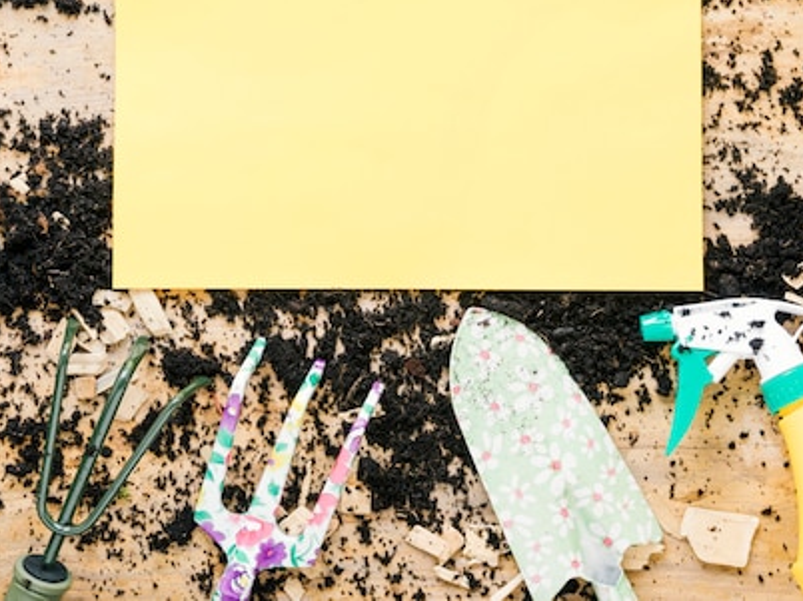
<question>is the curved metal tine at (94, 444) closer than 100 cm to the camera
Format: JSON</question>
<answer>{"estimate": true}</answer>
<question>How far does the yellow blank paper lie from the point of view of this shot in centimetres? A rough figure will do. Format: JSON</question>
<answer>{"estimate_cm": 77}</answer>
<question>Estimate depth: the purple rake tine at (226, 442). Measure in centimetres. A rough figure will do. Format: JSON</question>
<answer>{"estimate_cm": 77}</answer>
<question>Looking at this photo, what's the depth of the wood chip at (720, 536) in centimetres? A rough figure will do. Format: JSON</question>
<answer>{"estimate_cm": 77}</answer>
<question>is point (370, 282) further away than 200 cm from cam
Format: JSON</question>
<answer>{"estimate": false}</answer>
<question>Checking: how far is point (350, 388) from my camera right now in centimetres? A rough figure will do. Format: JSON</question>
<answer>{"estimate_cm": 77}</answer>
<question>Find the depth of point (760, 142). Measure in centimetres. A rough figure will do. Format: JSON</question>
<answer>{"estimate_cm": 77}</answer>
<question>What distance is there between the purple rake tine at (226, 442) and the yellow blank paper at (410, 80) in centimetres? A rough figure will do. Format: JSON</question>
<answer>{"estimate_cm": 20}</answer>
